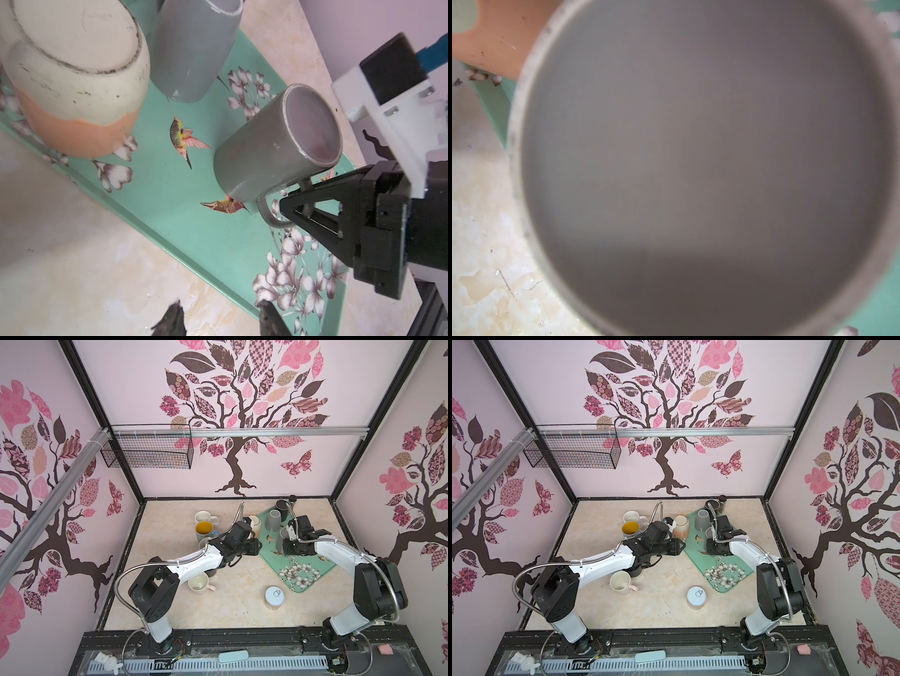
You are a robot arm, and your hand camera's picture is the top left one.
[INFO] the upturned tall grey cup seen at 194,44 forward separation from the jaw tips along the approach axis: 17.7 cm
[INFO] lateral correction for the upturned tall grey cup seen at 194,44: Left
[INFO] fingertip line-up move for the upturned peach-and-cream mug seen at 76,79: Left 7.9 cm; up 8.4 cm
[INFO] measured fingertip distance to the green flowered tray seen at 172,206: 15.1 cm
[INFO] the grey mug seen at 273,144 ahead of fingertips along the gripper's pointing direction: 12.8 cm
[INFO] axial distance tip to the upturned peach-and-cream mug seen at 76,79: 7.8 cm
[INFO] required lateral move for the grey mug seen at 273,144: Right
